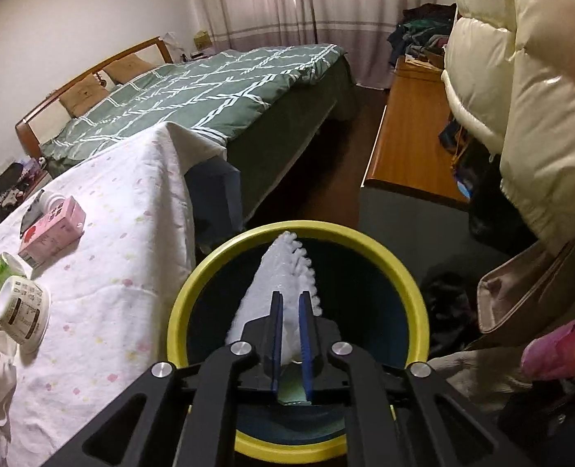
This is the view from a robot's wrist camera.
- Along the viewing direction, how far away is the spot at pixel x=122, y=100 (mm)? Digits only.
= 1554
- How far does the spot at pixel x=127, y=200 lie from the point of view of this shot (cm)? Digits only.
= 26.2
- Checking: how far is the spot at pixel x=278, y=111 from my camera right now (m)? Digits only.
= 0.952
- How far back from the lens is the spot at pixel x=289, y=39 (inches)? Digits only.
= 86.1
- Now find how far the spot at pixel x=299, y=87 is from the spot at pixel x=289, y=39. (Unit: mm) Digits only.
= 1851
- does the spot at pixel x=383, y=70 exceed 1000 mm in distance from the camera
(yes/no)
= Yes.
